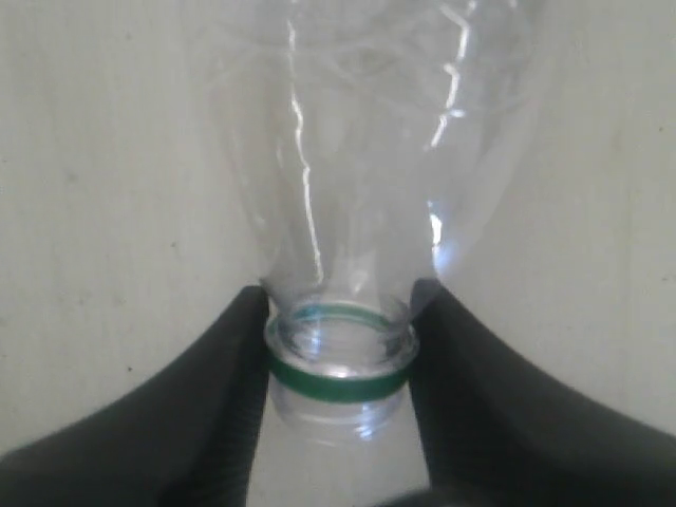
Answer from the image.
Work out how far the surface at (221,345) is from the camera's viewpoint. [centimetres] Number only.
9.6
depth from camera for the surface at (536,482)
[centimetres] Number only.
6.2
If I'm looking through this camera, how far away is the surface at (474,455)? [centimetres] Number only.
8.1
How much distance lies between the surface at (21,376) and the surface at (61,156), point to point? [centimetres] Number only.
6.6
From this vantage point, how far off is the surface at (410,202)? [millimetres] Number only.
130
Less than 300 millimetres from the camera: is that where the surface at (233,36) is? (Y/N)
Y
